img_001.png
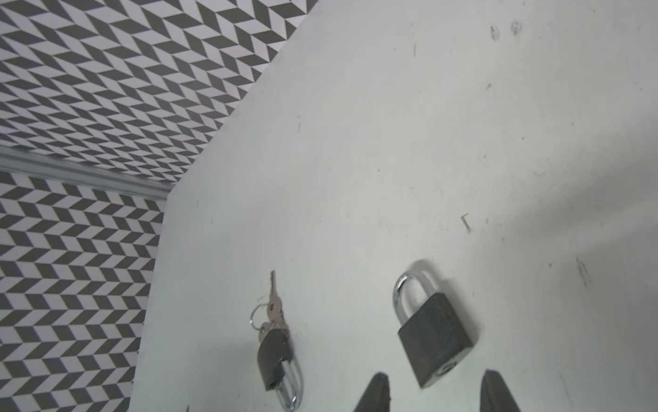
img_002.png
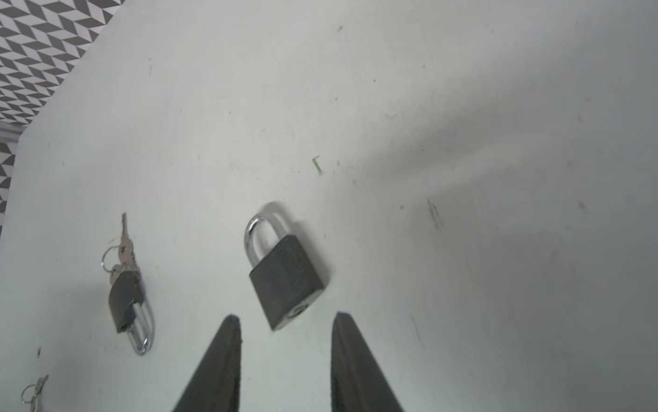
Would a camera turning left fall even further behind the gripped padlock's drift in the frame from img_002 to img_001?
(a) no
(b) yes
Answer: b
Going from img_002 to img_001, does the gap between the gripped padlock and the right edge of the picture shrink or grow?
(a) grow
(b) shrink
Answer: b
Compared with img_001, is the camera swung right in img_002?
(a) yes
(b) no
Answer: a
